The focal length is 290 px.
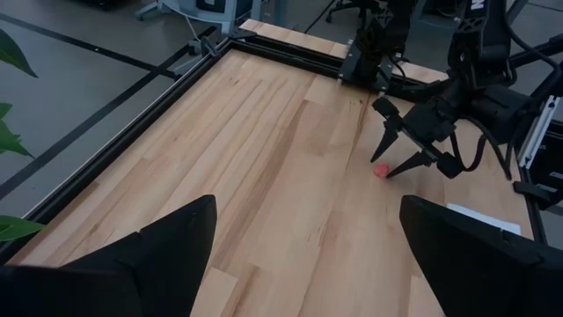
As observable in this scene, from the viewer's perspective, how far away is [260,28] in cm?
86.3

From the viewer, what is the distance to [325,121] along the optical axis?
2.064 feet

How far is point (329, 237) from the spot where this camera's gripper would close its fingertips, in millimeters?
360

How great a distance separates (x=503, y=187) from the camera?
0.562 metres

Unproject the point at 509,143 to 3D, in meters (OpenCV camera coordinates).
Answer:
(0.359, -0.027, 0.446)

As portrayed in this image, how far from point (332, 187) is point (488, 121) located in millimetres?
260

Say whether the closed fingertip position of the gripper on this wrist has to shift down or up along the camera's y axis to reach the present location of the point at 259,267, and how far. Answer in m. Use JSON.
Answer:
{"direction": "down", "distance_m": 0.133}

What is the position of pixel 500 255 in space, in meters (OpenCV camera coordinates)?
(0.049, 0.021, 0.064)

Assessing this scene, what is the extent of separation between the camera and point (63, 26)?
2.394m

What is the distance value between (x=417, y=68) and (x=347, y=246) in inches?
24.09

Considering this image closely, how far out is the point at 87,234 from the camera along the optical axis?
1.344ft

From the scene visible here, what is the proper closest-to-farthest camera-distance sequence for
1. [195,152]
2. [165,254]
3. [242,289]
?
[165,254] < [242,289] < [195,152]

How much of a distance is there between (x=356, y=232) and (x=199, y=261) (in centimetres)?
40.7

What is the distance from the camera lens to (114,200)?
45.0cm

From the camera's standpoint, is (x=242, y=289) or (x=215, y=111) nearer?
(x=242, y=289)

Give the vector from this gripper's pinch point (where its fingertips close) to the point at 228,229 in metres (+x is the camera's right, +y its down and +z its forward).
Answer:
(-0.095, 0.087, 0.331)

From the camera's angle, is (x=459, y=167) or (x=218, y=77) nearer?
(x=459, y=167)

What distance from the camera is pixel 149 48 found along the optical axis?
231.7 cm

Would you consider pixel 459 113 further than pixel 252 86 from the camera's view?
No

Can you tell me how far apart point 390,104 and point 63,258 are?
22.14 inches

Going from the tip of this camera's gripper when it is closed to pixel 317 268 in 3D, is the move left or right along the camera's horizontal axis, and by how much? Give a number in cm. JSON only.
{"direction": "right", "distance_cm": 3.9}

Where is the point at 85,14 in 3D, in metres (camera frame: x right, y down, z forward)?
(-1.801, -1.333, 2.566)

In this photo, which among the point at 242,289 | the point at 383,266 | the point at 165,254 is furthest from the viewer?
the point at 383,266

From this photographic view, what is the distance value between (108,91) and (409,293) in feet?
7.062

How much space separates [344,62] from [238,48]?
0.290 metres

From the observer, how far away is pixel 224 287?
0.385m

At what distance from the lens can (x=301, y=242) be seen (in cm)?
43.9
